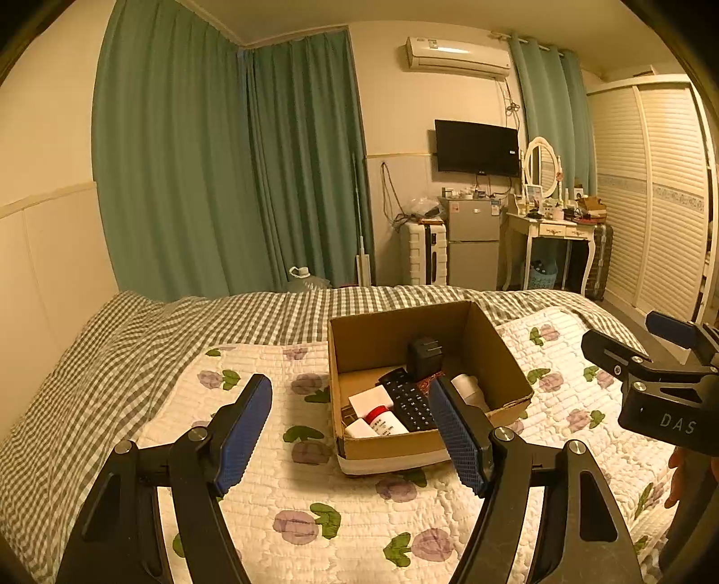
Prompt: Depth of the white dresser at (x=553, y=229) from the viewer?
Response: 153 cm

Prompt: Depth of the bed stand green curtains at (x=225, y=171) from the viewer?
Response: 155 cm

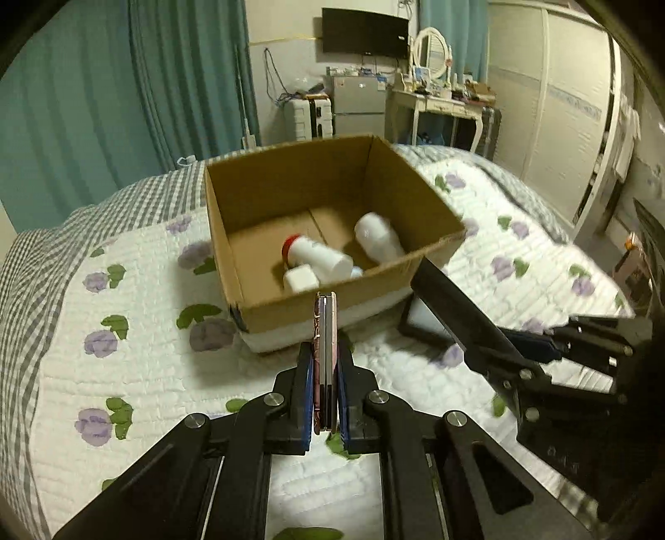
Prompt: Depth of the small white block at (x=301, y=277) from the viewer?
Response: 23 cm

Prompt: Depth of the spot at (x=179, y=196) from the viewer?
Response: 38 cm

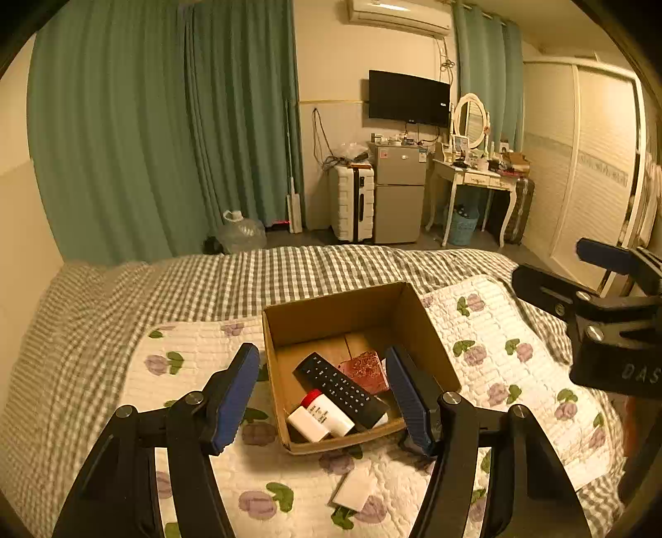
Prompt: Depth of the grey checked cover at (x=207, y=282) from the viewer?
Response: 53 cm

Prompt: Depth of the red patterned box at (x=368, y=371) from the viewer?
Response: 35 cm

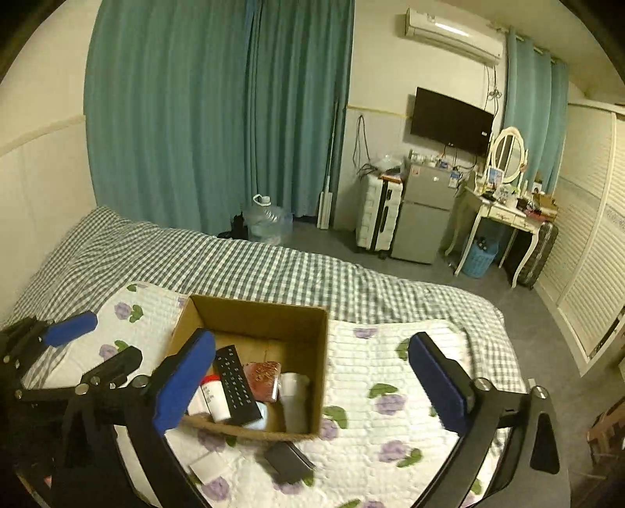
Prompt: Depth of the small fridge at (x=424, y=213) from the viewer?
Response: 165 cm

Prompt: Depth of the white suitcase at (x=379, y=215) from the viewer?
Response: 171 cm

